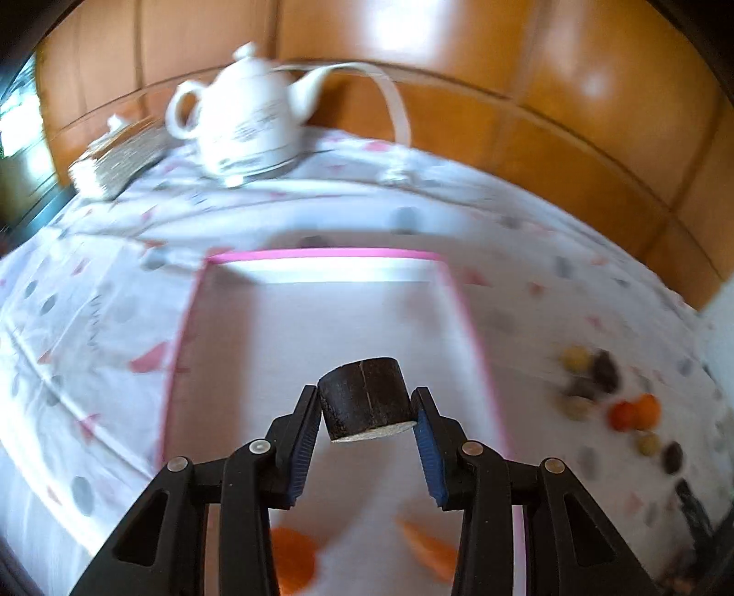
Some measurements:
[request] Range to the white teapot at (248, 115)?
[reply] approx. 0.244 meters
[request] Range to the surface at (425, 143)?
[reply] approx. 0.366 meters
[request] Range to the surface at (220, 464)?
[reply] approx. 0.066 meters
